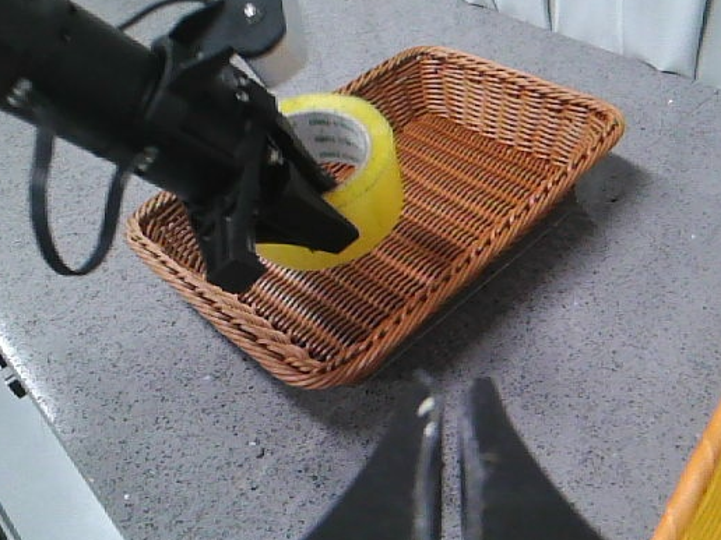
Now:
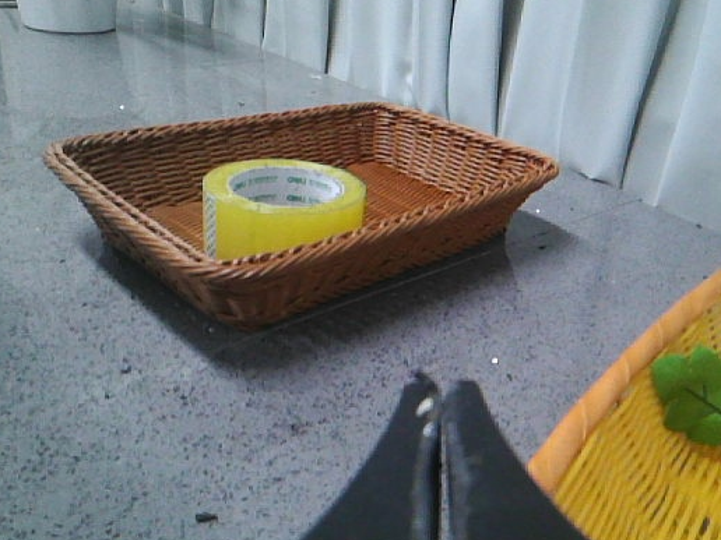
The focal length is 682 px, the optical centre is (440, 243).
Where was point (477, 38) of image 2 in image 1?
out of view
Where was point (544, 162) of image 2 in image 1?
[607, 117]
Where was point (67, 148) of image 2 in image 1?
[143, 221]
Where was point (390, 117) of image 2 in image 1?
[435, 64]
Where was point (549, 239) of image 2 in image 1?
[621, 185]
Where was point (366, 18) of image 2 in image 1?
out of view
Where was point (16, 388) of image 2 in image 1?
[178, 492]
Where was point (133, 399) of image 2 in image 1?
[274, 487]
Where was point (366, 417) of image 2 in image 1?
hidden
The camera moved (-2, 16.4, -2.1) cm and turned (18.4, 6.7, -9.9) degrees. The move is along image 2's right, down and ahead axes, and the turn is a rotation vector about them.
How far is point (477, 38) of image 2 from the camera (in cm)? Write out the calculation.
In image 1: out of view, so can't triangulate
Estimated depth ≈ 82.3 cm
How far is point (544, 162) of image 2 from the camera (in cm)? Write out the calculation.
In image 1: (607, 117)
Lens distortion: small
Without the rotation = (607, 117) rotated by (-18.4, -6.7, 9.9) degrees = (524, 361)
Disparity in y = 361 - 162 = 199 px
Pixels from centre = 361 - 243 = 118 px
Depth = (focal length · move down - pixels from centre · move ahead) / disparity = (682 · 16.4 - 118 · (-2.1)) / 199 = (11184.8 - (-247.8)) / 199 = 11432.6 / 199 = 57.5 cm
